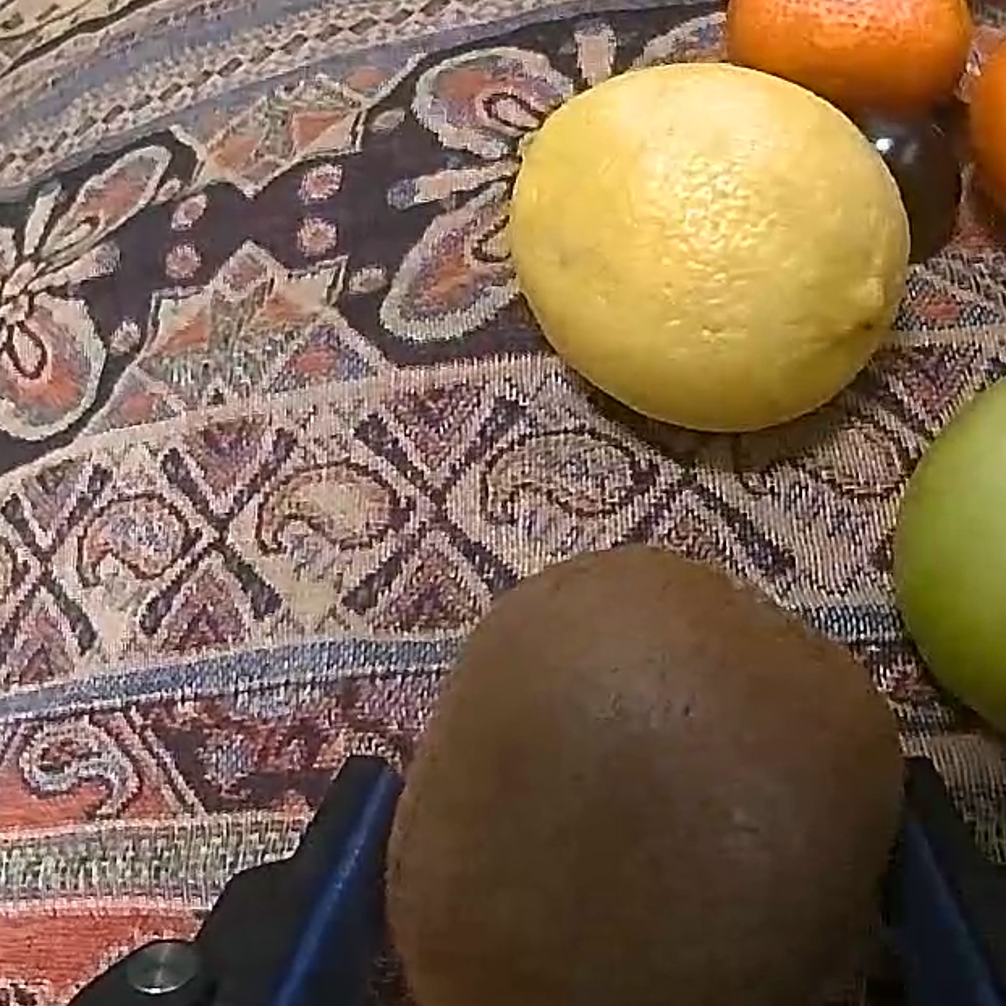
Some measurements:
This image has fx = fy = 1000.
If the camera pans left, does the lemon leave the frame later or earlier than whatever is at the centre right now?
earlier
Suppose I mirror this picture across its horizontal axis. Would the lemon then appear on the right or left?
right
